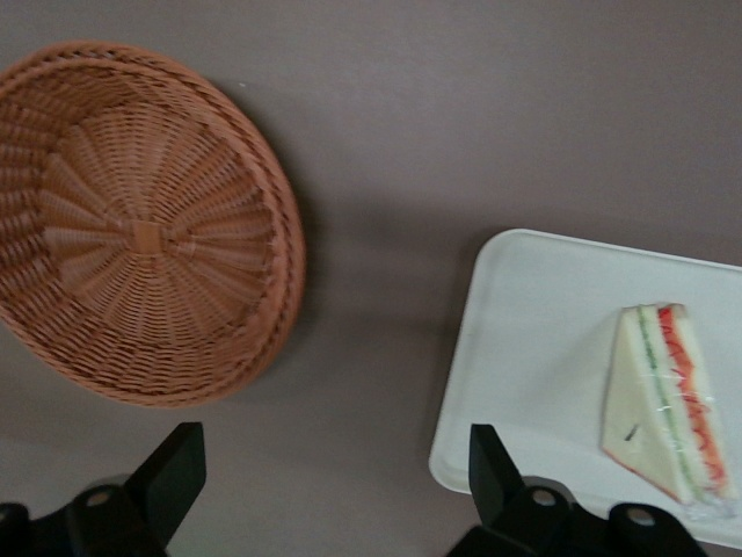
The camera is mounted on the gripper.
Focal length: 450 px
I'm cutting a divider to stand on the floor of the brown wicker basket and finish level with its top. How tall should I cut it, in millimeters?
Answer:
46
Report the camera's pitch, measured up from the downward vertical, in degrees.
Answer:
19
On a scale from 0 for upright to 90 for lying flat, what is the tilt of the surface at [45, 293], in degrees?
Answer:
32
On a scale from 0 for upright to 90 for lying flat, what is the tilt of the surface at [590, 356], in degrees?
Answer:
89
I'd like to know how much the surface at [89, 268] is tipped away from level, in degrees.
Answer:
1
